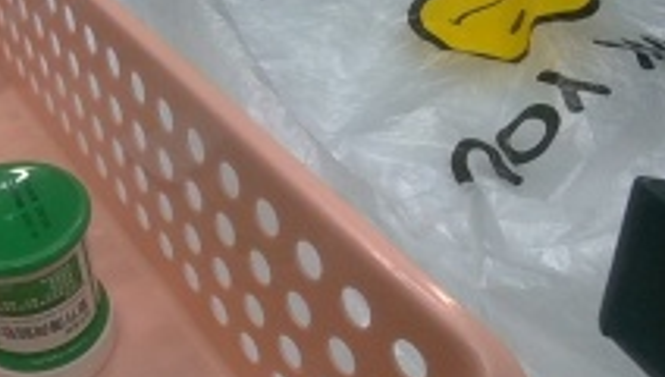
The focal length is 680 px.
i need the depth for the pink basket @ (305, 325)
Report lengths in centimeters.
roughly 15.1 centimeters
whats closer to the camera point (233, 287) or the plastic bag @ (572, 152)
point (233, 287)
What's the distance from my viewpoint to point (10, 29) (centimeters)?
roughly 26.0 centimeters
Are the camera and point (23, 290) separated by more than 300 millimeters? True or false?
false
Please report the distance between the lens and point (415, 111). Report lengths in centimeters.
roughly 30.4 centimeters
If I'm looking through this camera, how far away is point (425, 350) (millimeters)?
roughly 122 millimeters
